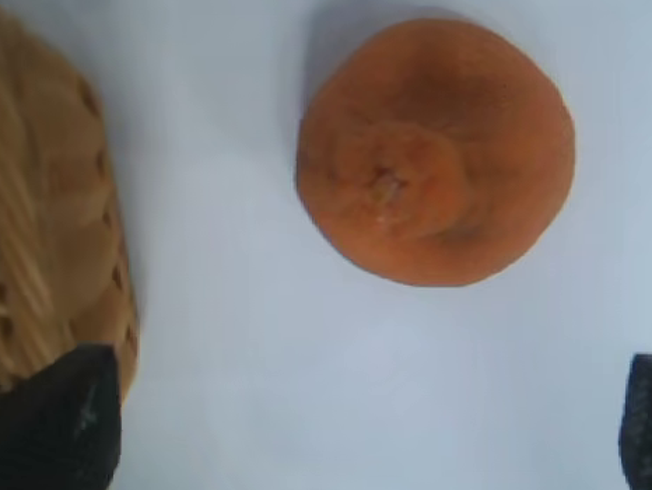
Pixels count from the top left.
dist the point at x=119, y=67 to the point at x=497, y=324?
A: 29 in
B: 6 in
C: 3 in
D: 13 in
B
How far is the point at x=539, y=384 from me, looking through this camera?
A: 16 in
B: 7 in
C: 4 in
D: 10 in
D
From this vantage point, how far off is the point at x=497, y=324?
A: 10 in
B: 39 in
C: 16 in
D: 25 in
A
